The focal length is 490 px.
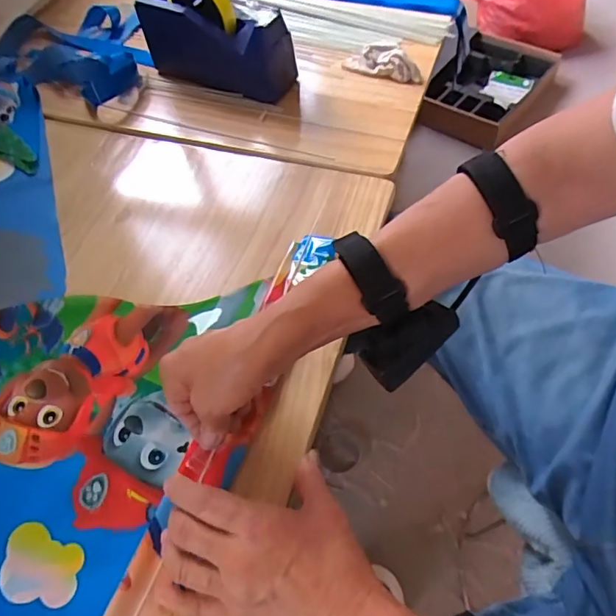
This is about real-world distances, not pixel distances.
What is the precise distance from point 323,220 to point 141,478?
0.301 metres

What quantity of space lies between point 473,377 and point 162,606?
1.071 ft

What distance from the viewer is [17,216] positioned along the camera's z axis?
570 mm

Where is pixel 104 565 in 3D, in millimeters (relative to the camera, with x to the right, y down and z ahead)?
(-152, 193, 377)

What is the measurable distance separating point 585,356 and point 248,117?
0.472 m

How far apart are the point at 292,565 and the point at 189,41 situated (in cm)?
59.9

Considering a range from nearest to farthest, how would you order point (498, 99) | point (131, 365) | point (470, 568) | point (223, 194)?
point (131, 365) < point (223, 194) < point (470, 568) < point (498, 99)

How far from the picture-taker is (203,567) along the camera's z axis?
32.2cm

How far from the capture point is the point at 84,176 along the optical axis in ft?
1.990

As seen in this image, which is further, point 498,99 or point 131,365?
point 498,99

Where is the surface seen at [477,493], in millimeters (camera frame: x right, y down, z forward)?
(288, 314, 838)

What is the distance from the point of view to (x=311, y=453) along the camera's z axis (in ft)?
1.330

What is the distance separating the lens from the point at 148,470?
0.409 m

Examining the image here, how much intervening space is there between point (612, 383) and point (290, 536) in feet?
0.876

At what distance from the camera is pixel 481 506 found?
826mm

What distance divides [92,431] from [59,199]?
11.75 inches

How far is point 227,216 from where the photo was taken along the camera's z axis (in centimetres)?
55.1

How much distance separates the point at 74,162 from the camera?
0.620 meters

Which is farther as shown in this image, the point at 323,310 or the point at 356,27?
the point at 356,27

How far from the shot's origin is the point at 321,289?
318mm

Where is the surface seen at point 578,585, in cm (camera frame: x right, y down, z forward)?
(19.5, 20.0, 35.8)

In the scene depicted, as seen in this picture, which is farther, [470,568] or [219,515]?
[470,568]

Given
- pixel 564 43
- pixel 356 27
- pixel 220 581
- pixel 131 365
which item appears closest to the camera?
pixel 220 581
